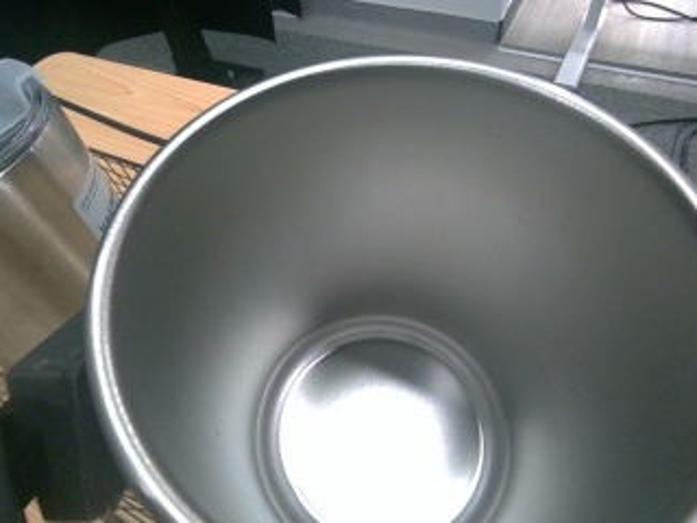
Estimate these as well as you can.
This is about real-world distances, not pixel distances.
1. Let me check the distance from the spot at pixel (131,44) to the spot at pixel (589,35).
Approx. 1.44 m
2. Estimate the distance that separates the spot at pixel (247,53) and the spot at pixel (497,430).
Approx. 1.80 m
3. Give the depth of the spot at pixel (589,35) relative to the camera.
Approx. 1.48 m
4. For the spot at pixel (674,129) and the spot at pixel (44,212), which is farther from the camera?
The spot at pixel (674,129)
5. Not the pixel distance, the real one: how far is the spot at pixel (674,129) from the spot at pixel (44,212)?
Approx. 1.57 m
